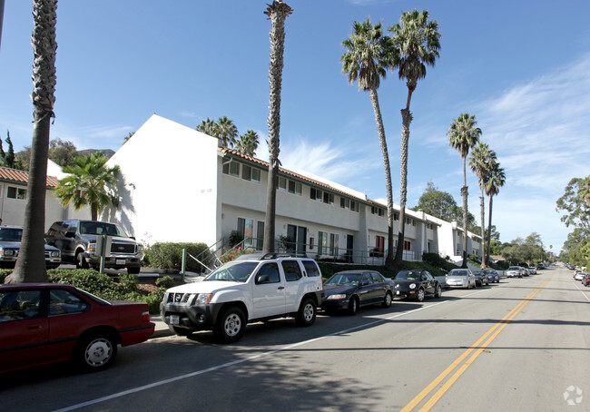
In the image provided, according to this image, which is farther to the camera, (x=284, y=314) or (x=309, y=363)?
(x=284, y=314)

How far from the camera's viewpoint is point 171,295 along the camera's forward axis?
8.80 m

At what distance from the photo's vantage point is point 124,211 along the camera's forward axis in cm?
2484

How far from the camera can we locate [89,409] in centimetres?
476

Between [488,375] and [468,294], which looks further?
[468,294]

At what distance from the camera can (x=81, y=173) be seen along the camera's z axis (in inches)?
941

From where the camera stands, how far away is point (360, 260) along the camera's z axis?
109 ft

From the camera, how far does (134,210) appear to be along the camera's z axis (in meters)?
24.4

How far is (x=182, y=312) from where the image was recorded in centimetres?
834

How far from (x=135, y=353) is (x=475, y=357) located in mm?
6427

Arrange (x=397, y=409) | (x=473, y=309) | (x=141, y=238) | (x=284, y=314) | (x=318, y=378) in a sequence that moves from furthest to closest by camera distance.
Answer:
1. (x=141, y=238)
2. (x=473, y=309)
3. (x=284, y=314)
4. (x=318, y=378)
5. (x=397, y=409)

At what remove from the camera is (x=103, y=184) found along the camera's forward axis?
24.4 m

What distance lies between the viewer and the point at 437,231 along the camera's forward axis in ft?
185

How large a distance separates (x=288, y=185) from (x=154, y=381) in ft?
64.9

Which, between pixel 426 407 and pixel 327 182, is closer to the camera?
pixel 426 407

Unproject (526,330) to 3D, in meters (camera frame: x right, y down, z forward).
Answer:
(6.26, 3.38, 10.92)

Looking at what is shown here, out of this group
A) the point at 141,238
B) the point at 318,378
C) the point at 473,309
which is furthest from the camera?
the point at 141,238

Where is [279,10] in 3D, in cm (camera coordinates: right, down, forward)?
(-64, -791, 1630)

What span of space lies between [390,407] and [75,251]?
13826 mm

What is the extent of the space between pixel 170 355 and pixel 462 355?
18.2 feet

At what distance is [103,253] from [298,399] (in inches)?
333

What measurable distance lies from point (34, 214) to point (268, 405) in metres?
8.34

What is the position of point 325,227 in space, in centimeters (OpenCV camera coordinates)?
(226, 158, 2991)
